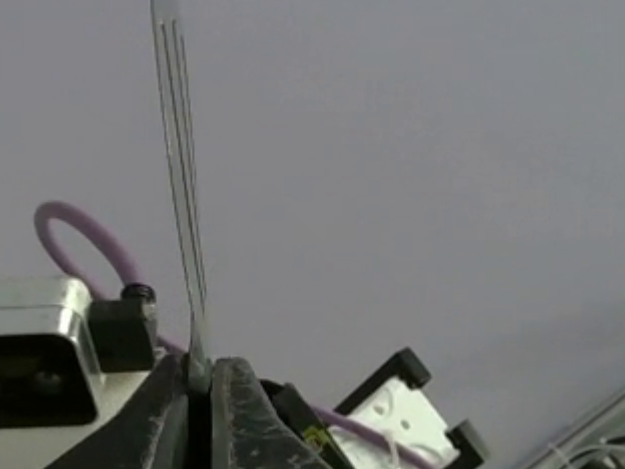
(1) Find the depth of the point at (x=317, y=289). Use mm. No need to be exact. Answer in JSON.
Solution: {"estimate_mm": 863}
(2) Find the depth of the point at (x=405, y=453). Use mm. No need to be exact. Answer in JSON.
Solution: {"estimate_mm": 482}
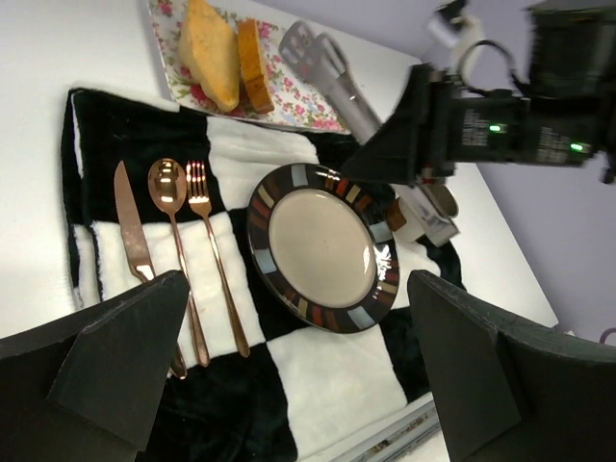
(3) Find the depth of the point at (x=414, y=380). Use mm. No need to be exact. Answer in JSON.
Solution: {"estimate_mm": 461}
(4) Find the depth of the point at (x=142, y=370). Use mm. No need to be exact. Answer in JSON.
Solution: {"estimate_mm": 109}
